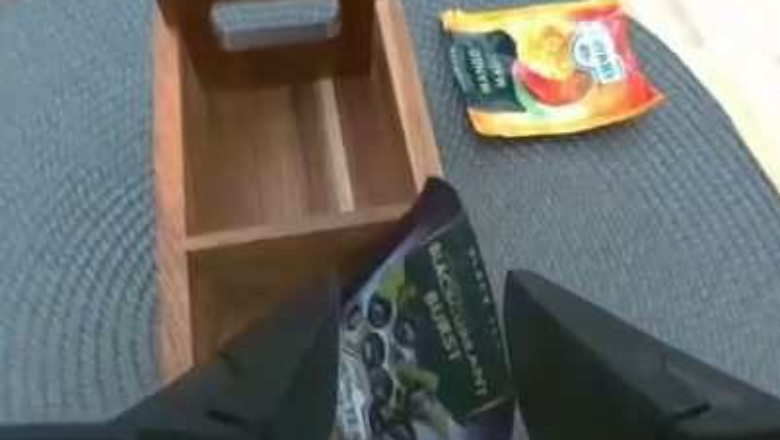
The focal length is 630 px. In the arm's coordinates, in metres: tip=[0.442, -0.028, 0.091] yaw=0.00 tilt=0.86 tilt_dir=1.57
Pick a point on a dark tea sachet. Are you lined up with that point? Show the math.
Dark tea sachet: at (426, 407)
Spot straight below the gripper: (411, 361)
Gap right in the picture ≈ 0.004 m
Gap up in the picture ≈ -0.010 m
Picture right, in the arm's axes = (cos(yaw), sin(yaw)) = (cos(0.00), sin(0.00)) = (1.000, 0.000)
Picture up, in the arm's axes = (-sin(yaw), cos(yaw)) = (0.000, 1.000)
Move = gap right × picture right + gap up × picture up = 0.004 × (1.000, 0.000) + (-0.010) × (0.000, 1.000) = (0.004, -0.010) m
Goal = tip + move = (0.442, -0.028) + (0.004, -0.010) = (0.446, -0.038) m
Distance to move = √(0.004² + (-0.010)²) = 0.011 m
Lined up (within 0.02 m)? 0.011 < 0.02, so yes
